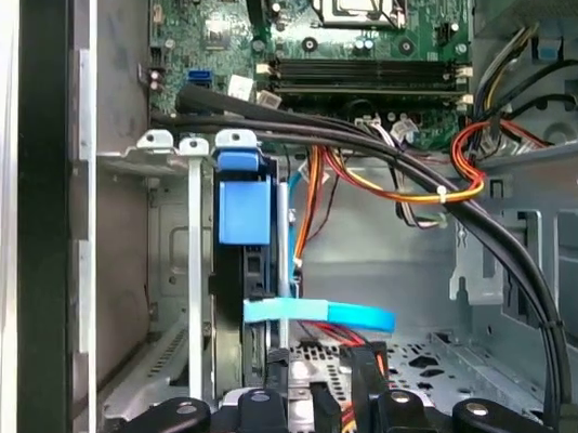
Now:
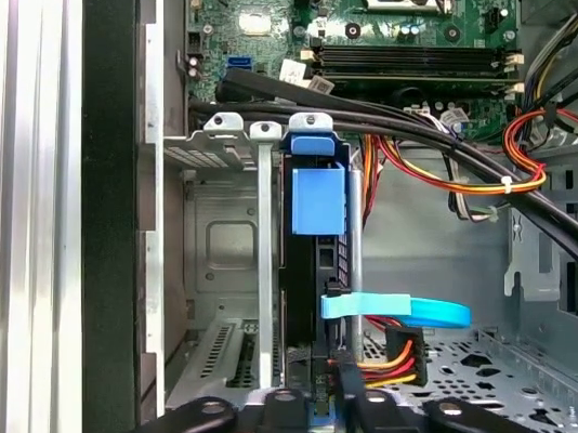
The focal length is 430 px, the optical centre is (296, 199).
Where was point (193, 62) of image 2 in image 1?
[154, 75]
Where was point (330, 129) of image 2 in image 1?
[254, 145]
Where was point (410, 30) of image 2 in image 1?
[364, 44]
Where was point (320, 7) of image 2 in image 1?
[278, 22]
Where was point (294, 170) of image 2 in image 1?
[221, 184]
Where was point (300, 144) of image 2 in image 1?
[225, 160]
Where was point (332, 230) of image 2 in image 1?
[258, 239]
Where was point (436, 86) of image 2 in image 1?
[387, 98]
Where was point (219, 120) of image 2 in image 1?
[151, 138]
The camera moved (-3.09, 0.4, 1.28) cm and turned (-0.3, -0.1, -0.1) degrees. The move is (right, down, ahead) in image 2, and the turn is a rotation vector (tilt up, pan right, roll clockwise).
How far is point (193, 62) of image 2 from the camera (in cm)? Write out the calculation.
Same point in image 1: (154, 75)
Lens distortion: small
Without the rotation = (154, 75) rotated by (0.3, 0.1, 0.1) degrees = (155, 72)
Shift in x = 155 - 193 = -38 px
Pixels from centre = 155 - 296 = -141 px
Depth = (focal length * move right - pixels from centre * move ahead) / shift = (430 * (-3.09) - (-141) * 1.28) / (-38) = (-1328.7 - (-180.48)) / (-38) = -1148.22 / (-38) = 30.2 cm
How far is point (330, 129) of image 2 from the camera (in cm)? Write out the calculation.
Same point in image 1: (254, 145)
Lens distortion: small
Without the rotation = (254, 145) rotated by (0.3, 0.1, 0.1) degrees = (255, 143)
Shift in x = 255 - 330 = -75 px
Pixels from centre = 255 - 296 = -41 px
Depth = (focal length * move right - pixels from centre * move ahead) / shift = (430 * (-3.09) - (-41) * 1.28) / (-75) = (-1328.7 - (-52.48)) / (-75) = -1276.22 / (-75) = 17.0 cm
